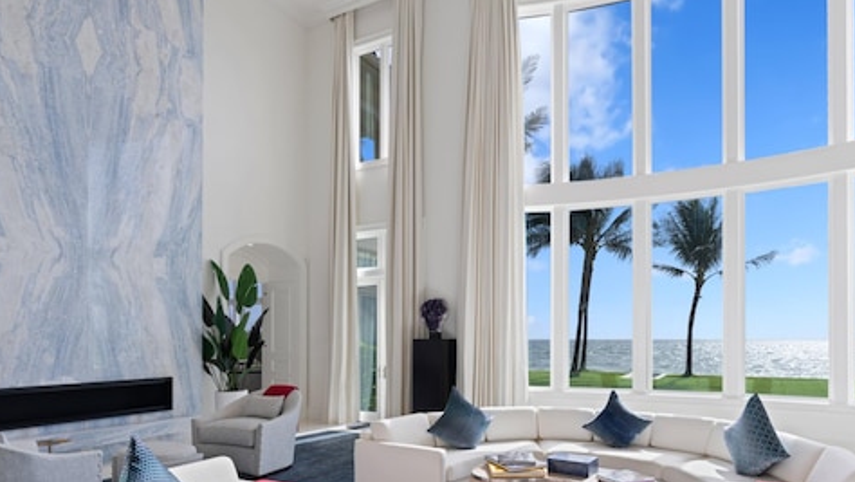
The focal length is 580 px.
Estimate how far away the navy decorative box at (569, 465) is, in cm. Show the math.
Opposite edges: (546, 460), (598, 468)
Physical size ≈ 33.6 cm
Size in the image = √((598 − 546)² + (468 − 460)²) = 53 px
Depth = focal length × physical size ÷ size in the image = 580 × 33.6 ÷ 53 = 367.7 cm
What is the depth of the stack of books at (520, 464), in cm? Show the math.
Opposite edges: (485, 464), (546, 464)
Physical size ≈ 39.7 cm
Size in the image = 546 − 485 = 61 px
Depth = focal length × physical size ÷ size in the image = 580 × 39.7 ÷ 61 = 377.5 cm
